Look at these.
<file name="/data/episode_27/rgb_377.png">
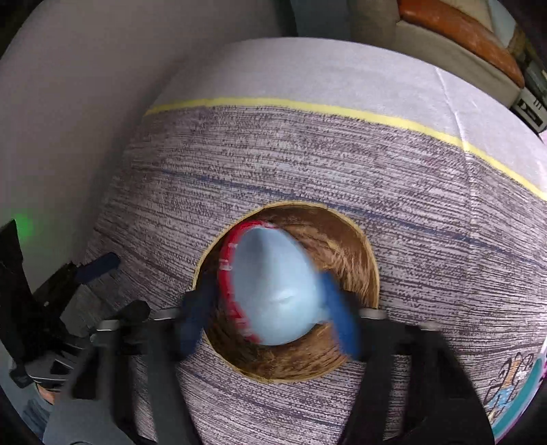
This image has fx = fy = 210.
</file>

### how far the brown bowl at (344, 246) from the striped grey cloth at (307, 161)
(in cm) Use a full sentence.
In the real scene, the brown bowl at (344, 246) and the striped grey cloth at (307, 161) are separated by 7.8 cm, point to point.

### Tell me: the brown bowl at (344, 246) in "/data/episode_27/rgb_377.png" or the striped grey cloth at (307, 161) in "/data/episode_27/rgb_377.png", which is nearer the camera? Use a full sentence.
From the camera's viewpoint, the closer of the brown bowl at (344, 246) in "/data/episode_27/rgb_377.png" and the striped grey cloth at (307, 161) in "/data/episode_27/rgb_377.png" is the brown bowl.

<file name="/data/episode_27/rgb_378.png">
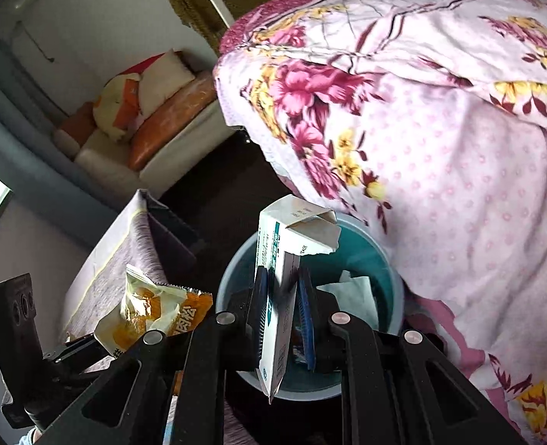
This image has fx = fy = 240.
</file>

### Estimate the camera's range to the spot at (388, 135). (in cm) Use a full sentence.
The photo places the spot at (388, 135) at a depth of 16.0 cm.

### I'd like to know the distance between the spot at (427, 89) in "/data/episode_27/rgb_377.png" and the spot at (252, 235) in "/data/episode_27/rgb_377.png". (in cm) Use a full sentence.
Between the spot at (427, 89) in "/data/episode_27/rgb_377.png" and the spot at (252, 235) in "/data/episode_27/rgb_377.png", the distance is 23.5 cm.

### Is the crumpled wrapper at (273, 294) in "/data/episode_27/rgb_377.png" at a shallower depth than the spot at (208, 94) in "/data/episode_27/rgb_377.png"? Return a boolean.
True

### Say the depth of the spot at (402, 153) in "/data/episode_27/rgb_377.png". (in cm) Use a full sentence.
The depth at the spot at (402, 153) in "/data/episode_27/rgb_377.png" is 14.0 cm.

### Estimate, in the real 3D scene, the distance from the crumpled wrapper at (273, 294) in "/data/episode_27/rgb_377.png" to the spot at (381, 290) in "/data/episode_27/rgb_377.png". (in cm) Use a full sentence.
distance from the crumpled wrapper at (273, 294) in "/data/episode_27/rgb_377.png" to the spot at (381, 290) in "/data/episode_27/rgb_377.png" is roughly 7.6 cm

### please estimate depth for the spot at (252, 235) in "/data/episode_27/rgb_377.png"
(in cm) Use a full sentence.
The range from the camera to the spot at (252, 235) in "/data/episode_27/rgb_377.png" is 11.4 cm.

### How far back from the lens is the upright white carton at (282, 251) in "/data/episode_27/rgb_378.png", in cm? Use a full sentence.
The distance from the camera to the upright white carton at (282, 251) in "/data/episode_27/rgb_378.png" is 11.0 cm.

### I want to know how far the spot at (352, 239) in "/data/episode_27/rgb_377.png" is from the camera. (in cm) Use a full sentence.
From the lens, the spot at (352, 239) in "/data/episode_27/rgb_377.png" is about 10.5 cm away.

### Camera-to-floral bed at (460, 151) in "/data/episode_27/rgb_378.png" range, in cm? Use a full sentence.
In camera coordinates, the floral bed at (460, 151) in "/data/episode_27/rgb_378.png" has a depth of 11.4 cm.

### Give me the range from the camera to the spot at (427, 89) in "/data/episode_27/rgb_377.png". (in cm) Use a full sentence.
Along the camera's viewing axis, the spot at (427, 89) in "/data/episode_27/rgb_377.png" is 14.5 cm out.

